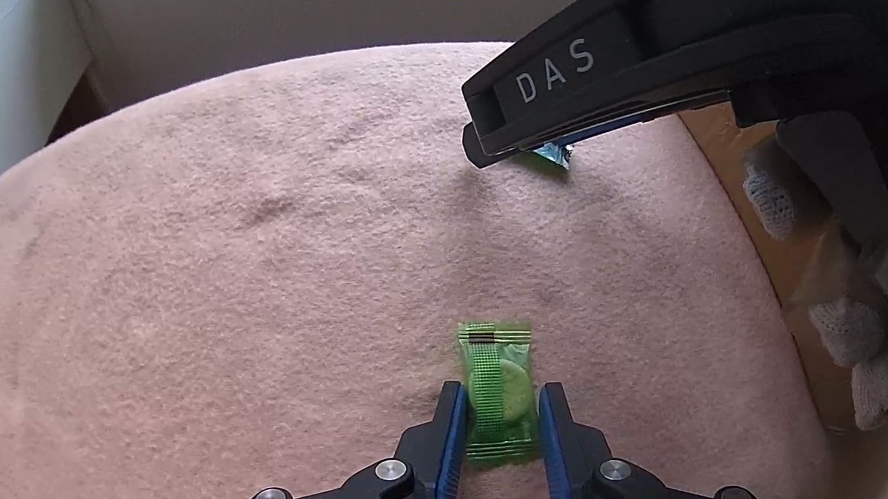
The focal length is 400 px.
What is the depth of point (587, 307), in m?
0.15
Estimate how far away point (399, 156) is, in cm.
15.5
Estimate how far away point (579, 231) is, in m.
0.16
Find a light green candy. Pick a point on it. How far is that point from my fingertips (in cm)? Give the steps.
Where the fingertips would meet: at (501, 396), depth: about 13.1 cm
Light green candy: at (498, 393), depth: about 12.5 cm
Forward = object depth - fingertip depth = 12.5 - 13.1 = -0.6 cm
Right of the fingertips: about -0.1 cm
Down from the fingertips: about -0.2 cm
Straight-line distance = sqrt(forward^2 + right^2 + down^2) = sqrt((-0.6)^2 + (-0.1)^2 + (-0.2)^2) = 0.6 cm
